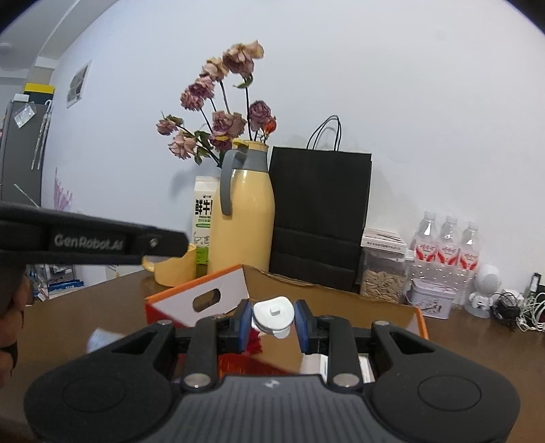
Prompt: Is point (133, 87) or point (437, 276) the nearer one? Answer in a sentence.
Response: Point (437, 276) is closer.

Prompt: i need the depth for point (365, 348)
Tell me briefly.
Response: About 8.9cm.

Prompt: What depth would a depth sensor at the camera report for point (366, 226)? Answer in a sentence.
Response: That's 64.1cm.

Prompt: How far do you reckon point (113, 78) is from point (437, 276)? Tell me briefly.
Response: 175.3cm or so.

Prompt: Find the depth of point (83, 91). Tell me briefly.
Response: Roughly 118.0cm from the viewpoint.

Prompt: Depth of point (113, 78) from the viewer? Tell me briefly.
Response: About 100.7cm from the camera.

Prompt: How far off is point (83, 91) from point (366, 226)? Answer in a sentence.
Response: The distance is about 200.1cm.

